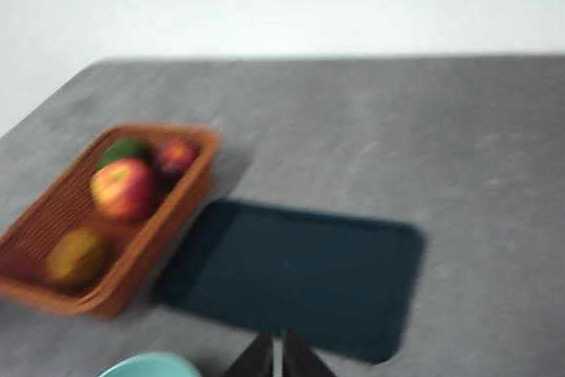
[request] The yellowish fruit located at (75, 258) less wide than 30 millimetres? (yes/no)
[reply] no
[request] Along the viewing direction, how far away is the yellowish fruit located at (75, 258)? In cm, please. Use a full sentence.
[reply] The yellowish fruit located at (75, 258) is at a depth of 48.8 centimetres.
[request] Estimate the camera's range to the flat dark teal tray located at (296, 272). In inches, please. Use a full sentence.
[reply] Looking through the camera, the flat dark teal tray located at (296, 272) is about 18.5 inches away.
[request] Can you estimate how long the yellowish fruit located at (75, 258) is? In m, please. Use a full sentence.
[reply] The object referred to as the yellowish fruit located at (75, 258) is roughly 0.075 metres long.
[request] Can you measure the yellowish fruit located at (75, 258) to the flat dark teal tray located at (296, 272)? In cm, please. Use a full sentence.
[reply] The distance separating the yellowish fruit located at (75, 258) and the flat dark teal tray located at (296, 272) is roughly 24.0 centimetres.
